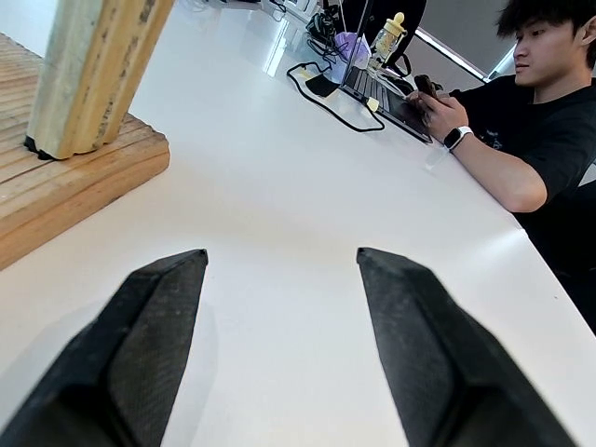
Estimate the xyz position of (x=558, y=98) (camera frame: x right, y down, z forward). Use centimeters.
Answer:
(61.4, -32.6, 64.6)

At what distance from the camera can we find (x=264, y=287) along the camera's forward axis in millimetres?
155

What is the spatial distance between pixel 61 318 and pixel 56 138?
75 mm

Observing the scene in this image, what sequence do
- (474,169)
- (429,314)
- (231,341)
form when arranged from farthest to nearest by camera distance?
(474,169) → (231,341) → (429,314)

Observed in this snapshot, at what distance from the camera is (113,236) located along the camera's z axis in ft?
0.45

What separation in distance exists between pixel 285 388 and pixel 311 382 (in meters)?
0.01

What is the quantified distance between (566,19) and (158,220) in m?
0.90

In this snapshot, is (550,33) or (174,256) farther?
(550,33)

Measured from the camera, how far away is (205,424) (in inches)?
4.02

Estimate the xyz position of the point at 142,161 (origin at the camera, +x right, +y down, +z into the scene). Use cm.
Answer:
(-8.3, -4.2, 15.4)

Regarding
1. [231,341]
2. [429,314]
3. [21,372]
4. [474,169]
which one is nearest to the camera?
[429,314]

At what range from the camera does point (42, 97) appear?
0.11m

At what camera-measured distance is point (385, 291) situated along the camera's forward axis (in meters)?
0.08

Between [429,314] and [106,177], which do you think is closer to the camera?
[429,314]

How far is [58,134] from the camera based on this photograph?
11.9cm

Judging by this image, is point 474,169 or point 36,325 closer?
point 36,325

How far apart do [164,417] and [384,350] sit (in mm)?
61

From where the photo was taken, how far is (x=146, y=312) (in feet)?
0.20

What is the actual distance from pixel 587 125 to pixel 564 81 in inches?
6.69

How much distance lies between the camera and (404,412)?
70 millimetres

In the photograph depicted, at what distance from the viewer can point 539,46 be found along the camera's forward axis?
624mm

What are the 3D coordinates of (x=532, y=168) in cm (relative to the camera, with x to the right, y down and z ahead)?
(42.8, -12.7, 50.6)
